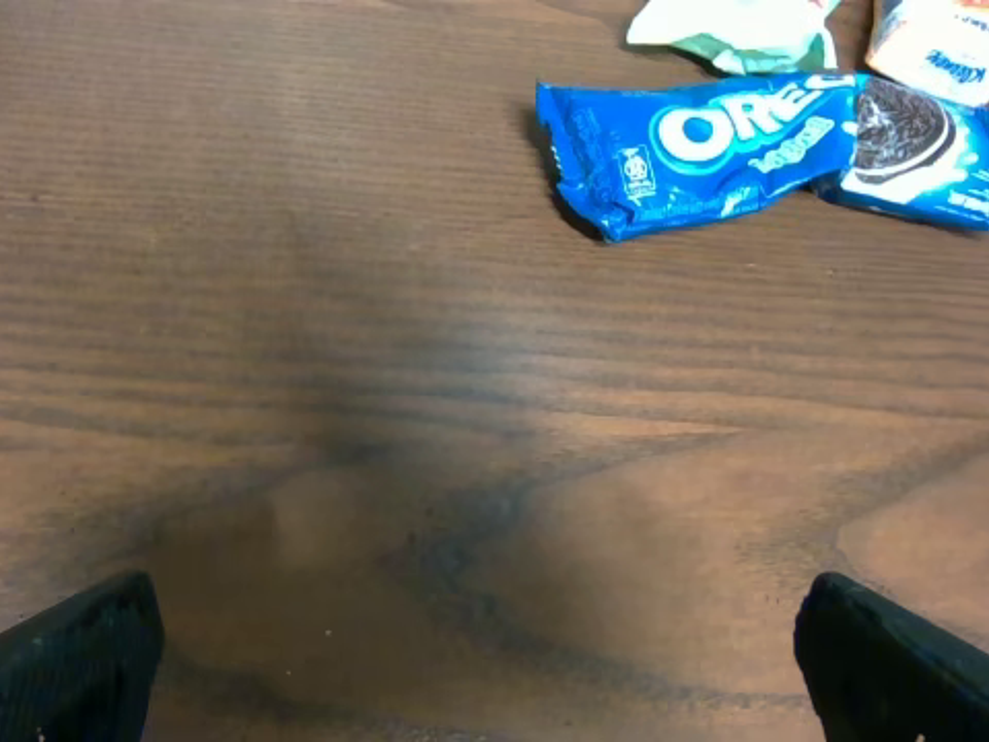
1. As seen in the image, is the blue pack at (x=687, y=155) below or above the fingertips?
above
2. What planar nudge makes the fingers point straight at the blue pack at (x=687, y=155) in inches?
2.7 right, then 1.6 up
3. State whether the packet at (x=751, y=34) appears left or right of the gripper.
right
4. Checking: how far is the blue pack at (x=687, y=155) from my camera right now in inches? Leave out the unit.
8.5
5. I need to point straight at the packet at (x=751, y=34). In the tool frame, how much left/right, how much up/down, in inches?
4.2 right, then 3.0 up
